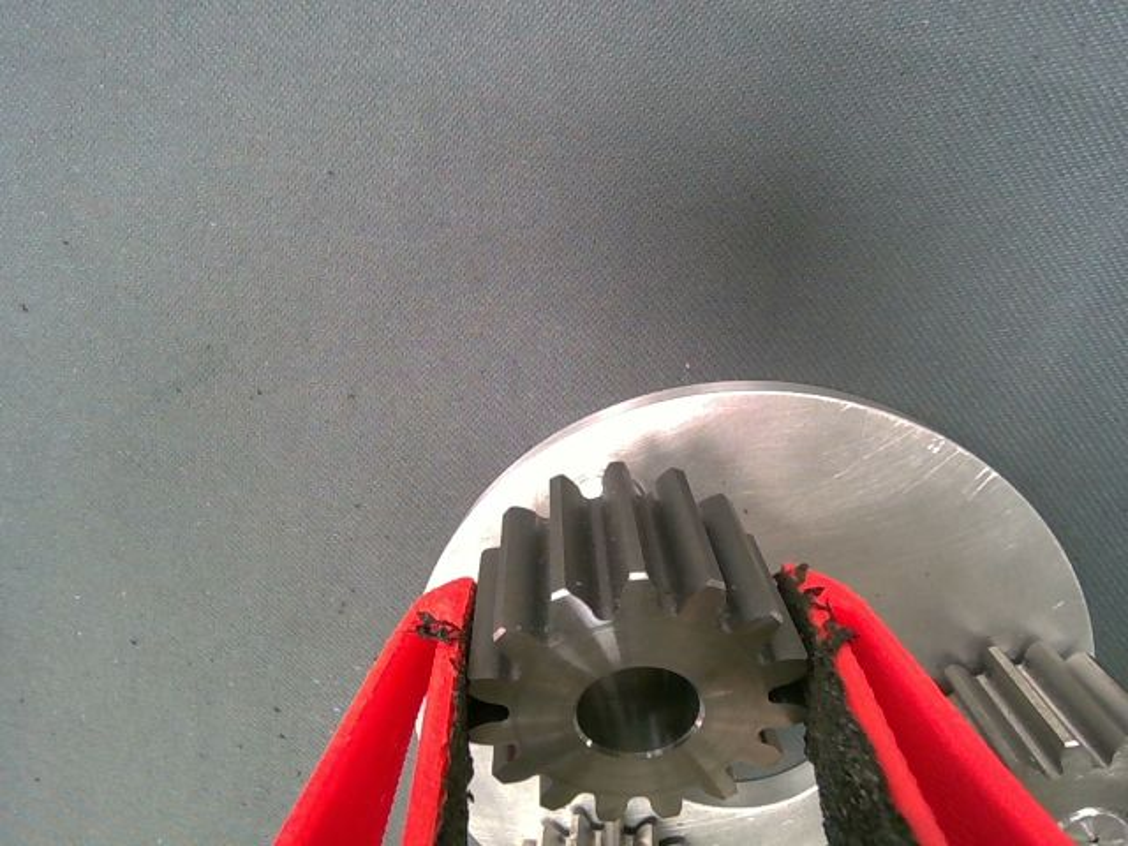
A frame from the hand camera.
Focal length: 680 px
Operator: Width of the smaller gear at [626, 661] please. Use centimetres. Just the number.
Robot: 3.9
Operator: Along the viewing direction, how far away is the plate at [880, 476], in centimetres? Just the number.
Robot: 12.5
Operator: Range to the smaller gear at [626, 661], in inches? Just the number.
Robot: 3.1
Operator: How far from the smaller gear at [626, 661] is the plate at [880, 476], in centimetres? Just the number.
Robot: 7.1
